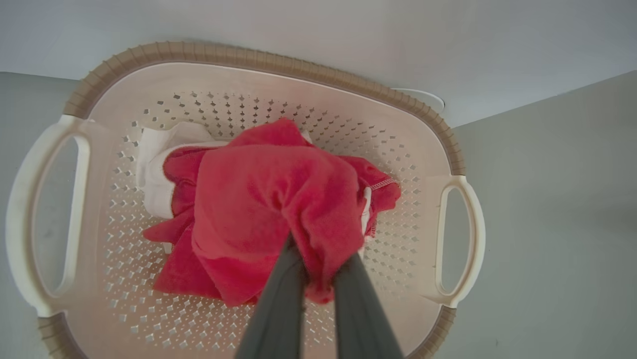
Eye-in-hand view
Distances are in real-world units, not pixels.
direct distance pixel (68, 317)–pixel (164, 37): 209 mm
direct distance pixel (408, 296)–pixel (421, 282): 19 mm
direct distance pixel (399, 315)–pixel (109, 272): 254 mm
